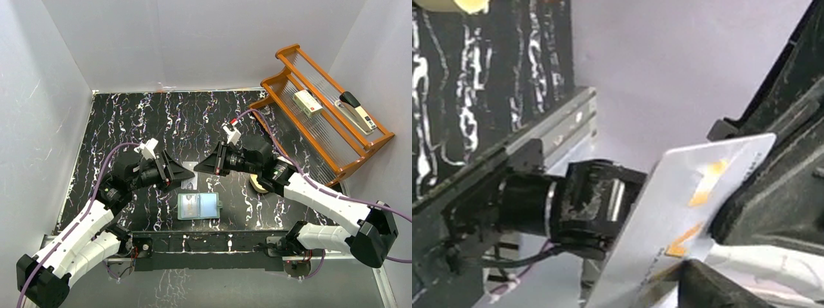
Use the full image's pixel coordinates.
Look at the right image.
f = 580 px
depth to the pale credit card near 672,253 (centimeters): 13.9
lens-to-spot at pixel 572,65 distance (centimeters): 75.5
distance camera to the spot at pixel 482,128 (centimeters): 53.8
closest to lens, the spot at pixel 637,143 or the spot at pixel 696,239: spot at pixel 696,239
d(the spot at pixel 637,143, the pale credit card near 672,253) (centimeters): 70.2
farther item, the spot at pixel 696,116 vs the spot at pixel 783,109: spot at pixel 696,116
